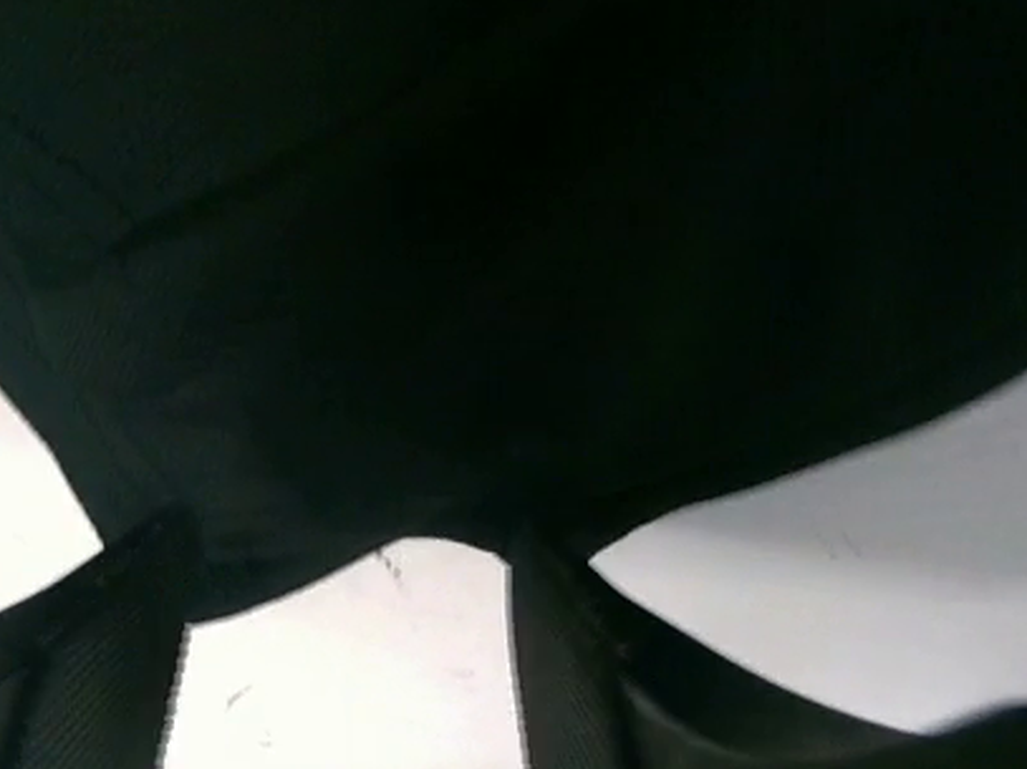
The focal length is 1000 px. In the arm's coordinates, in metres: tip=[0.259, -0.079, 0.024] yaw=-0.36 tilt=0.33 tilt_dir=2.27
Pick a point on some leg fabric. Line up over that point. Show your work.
Leg fabric: at (387, 175)
Going straight down, the gripper lands at: (366, 474)
Gap right in the image: about 0.003 m
Gap up in the image: about 0.052 m
Image right, in the arm's axes = (cos(yaw), sin(yaw)) = (cos(-0.36), sin(-0.36)) = (0.936, -0.352)
Image up, in the arm's axes = (-sin(yaw), cos(yaw)) = (0.352, 0.936)
Move = gap right * image right + gap up * image up = 0.003 * (0.936, -0.352) + 0.052 * (0.352, 0.936) = (0.021, 0.048) m
New position = tip + move = (0.259, -0.079) + (0.021, 0.048) = (0.280, -0.031) m
Length of the move = sqrt(0.021^2 + 0.048^2) = 0.052 m
Lined up to begin with (within 0.02 m)? 0.052 >= 0.02, so no
